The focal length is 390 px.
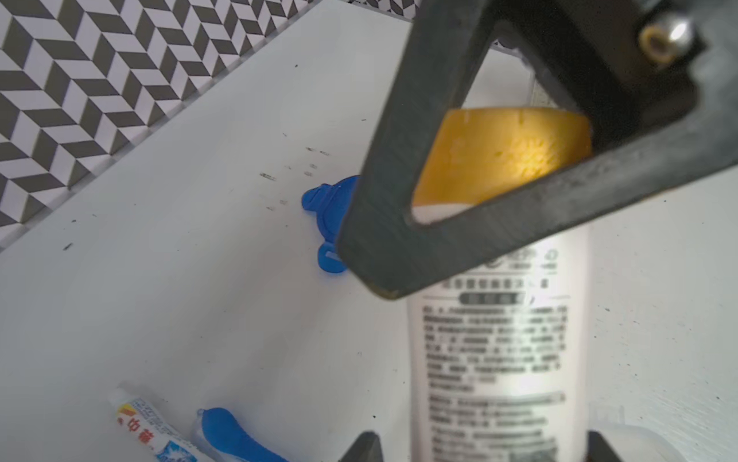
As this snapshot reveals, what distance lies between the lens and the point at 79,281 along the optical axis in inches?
16.62

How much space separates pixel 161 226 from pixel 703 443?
0.501 metres

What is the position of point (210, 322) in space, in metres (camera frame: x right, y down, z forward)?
(-0.127, 0.072, 0.369)

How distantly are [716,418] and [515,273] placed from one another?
31.3cm

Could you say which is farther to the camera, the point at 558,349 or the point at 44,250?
the point at 44,250

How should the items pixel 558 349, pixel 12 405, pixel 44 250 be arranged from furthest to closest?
pixel 44 250 → pixel 12 405 → pixel 558 349

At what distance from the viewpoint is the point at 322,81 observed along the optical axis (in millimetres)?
513

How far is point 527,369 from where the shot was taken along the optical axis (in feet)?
0.216

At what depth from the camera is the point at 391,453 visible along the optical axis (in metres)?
0.282

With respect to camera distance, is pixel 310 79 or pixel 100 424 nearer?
pixel 100 424

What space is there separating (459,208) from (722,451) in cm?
32.2

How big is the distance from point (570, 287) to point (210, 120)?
0.508 m

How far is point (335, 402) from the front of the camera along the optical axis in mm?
310

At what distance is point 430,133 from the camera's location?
2.61 inches

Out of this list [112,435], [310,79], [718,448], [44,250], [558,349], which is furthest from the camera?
[310,79]

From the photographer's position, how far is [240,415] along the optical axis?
323 millimetres

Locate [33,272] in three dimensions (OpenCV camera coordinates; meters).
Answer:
(-0.294, 0.034, 0.439)

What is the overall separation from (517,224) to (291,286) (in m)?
0.326

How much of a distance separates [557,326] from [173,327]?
1.209 feet

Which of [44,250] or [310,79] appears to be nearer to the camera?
[44,250]

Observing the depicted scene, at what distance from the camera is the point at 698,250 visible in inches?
11.70

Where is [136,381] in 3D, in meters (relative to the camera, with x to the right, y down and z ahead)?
(-0.174, 0.110, 0.358)

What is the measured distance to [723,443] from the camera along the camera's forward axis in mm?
229
